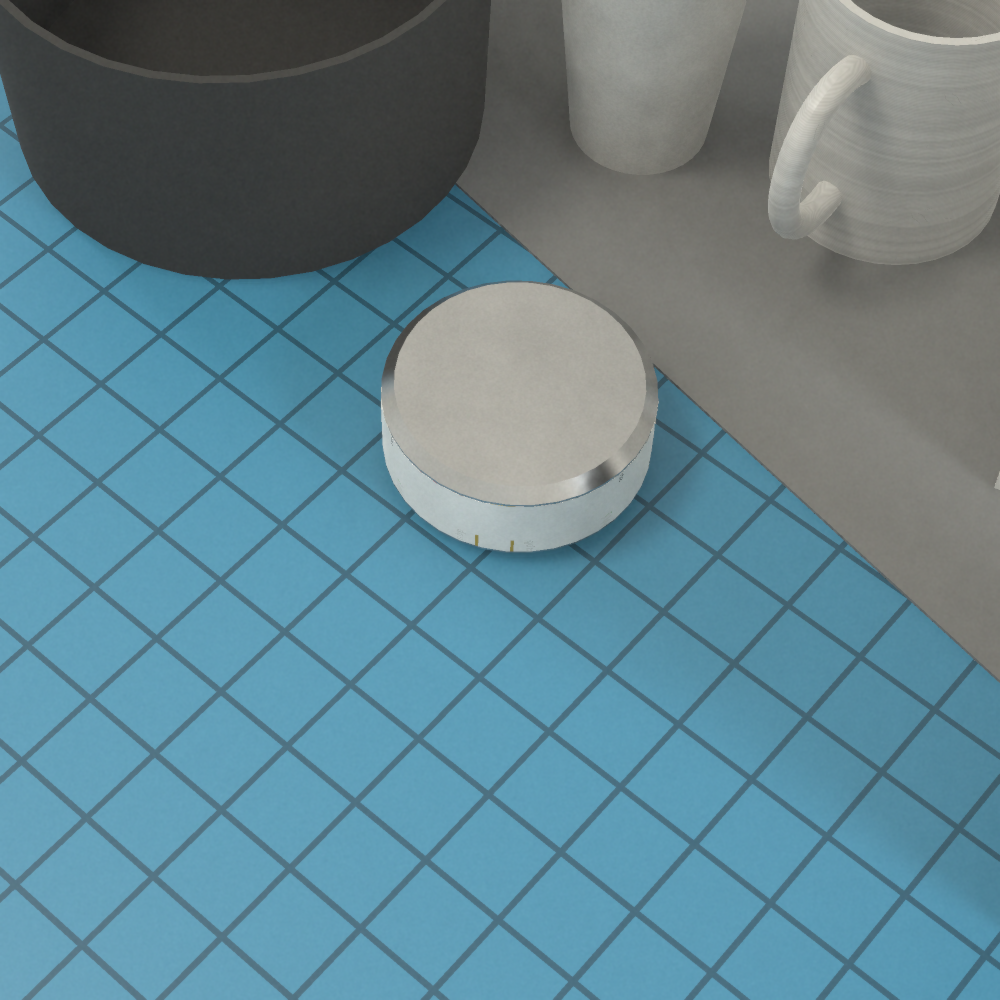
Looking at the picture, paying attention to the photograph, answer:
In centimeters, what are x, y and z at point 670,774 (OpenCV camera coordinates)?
(4.9, 7.9, 62.3)

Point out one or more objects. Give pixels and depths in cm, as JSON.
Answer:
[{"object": "mug", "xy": [889, 128], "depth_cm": 67.4}]

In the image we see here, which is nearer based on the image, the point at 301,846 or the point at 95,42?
the point at 301,846

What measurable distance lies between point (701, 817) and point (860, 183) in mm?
219

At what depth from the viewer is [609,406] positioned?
0.651 meters

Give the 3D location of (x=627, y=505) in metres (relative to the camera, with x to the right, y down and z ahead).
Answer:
(0.040, 0.002, 0.667)

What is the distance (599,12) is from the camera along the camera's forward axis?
68.1 centimetres

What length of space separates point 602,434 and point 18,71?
21.8cm

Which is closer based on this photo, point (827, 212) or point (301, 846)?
point (301, 846)

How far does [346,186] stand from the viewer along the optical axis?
0.690m

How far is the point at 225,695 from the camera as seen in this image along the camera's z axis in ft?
2.079

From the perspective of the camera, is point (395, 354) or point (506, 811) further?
point (395, 354)

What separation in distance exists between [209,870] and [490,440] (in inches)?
5.91

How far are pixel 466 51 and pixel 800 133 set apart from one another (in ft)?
0.377

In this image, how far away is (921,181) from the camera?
0.692m

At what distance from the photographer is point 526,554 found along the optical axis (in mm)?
663

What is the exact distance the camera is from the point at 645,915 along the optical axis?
0.599 metres

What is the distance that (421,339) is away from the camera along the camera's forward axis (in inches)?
26.11
